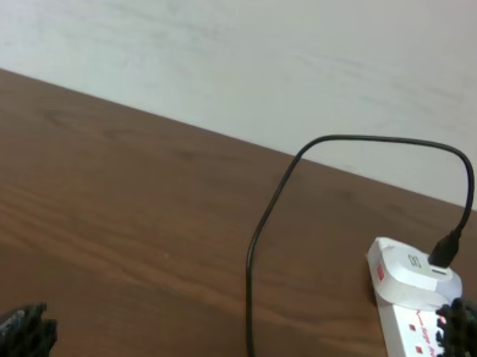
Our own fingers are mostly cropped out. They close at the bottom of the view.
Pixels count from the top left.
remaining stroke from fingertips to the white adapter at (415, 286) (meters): 0.198
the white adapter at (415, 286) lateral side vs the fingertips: right
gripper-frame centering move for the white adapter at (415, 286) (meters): 0.148 to the right, then 0.136 down
